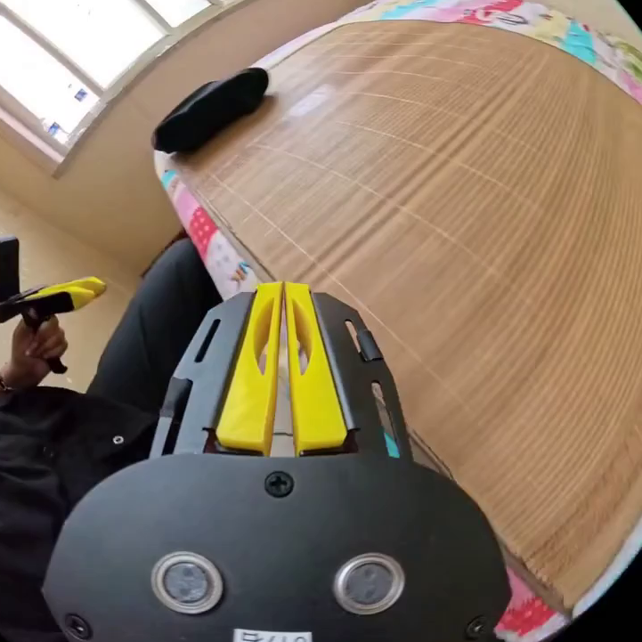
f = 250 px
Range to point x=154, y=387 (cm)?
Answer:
Around 28.2 cm.
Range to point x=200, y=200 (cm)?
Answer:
Around 34.2 cm.
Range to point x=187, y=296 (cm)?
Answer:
Around 32.1 cm.
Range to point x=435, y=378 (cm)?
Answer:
Around 15.8 cm.
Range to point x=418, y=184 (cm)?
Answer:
Around 21.3 cm.
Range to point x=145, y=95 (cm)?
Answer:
Around 64.3 cm.
